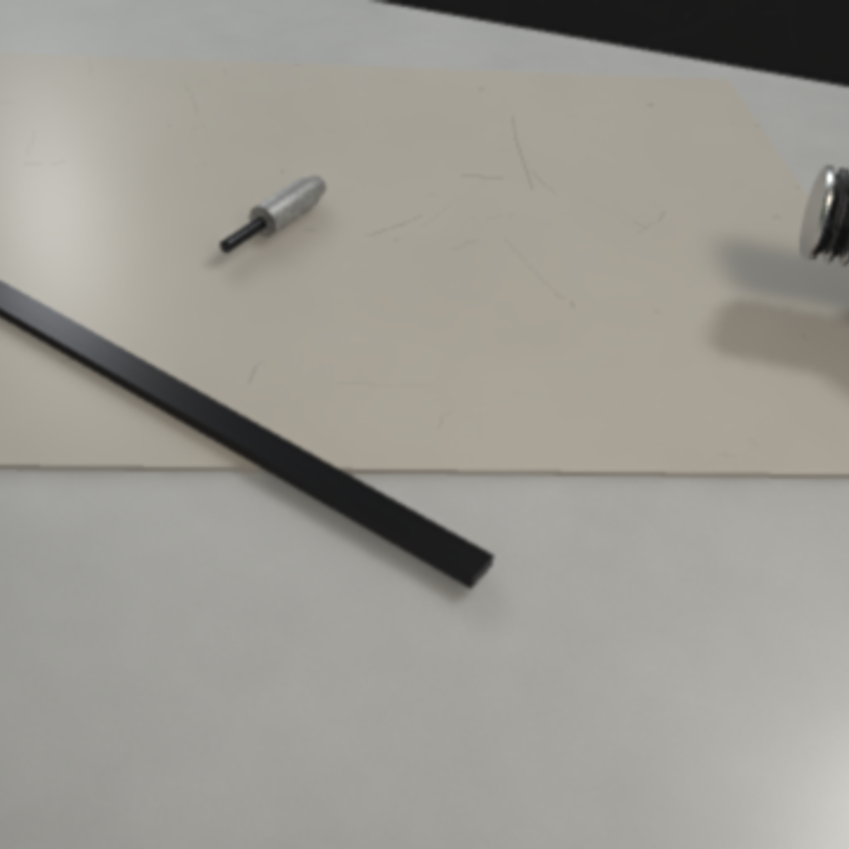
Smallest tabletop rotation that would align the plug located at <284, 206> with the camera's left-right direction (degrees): 59
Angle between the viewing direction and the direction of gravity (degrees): 50
